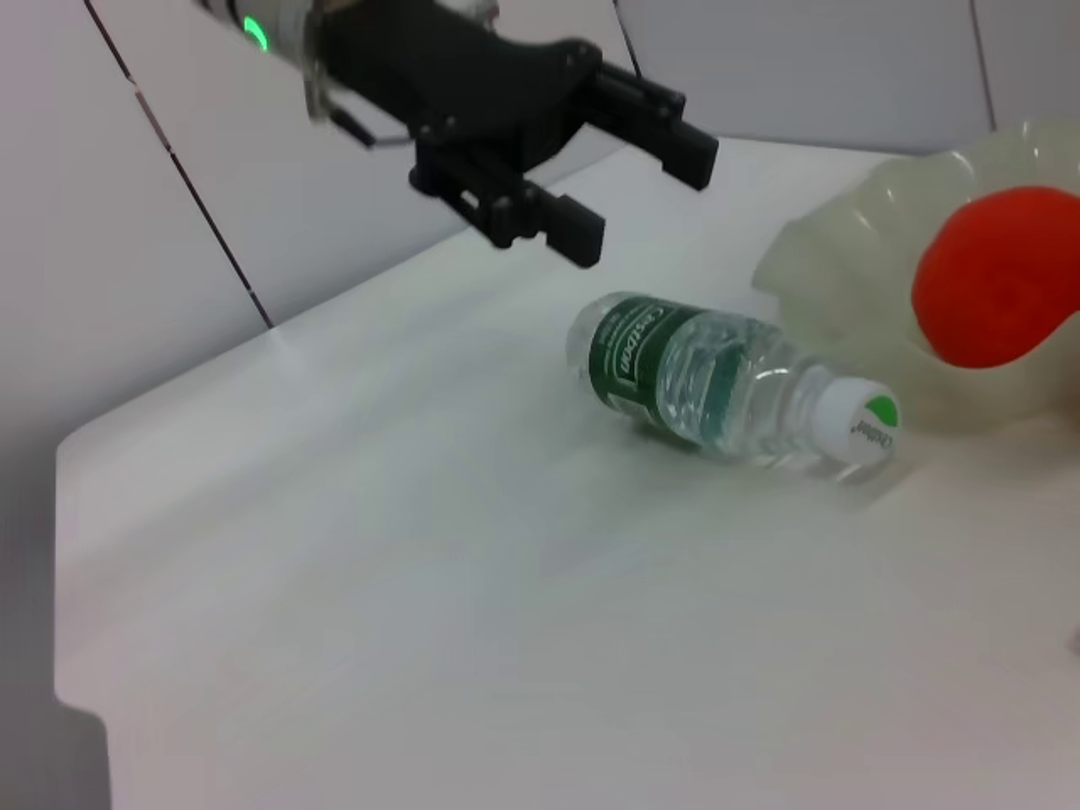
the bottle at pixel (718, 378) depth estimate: 16.7 in
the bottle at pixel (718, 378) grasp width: 2.3 in
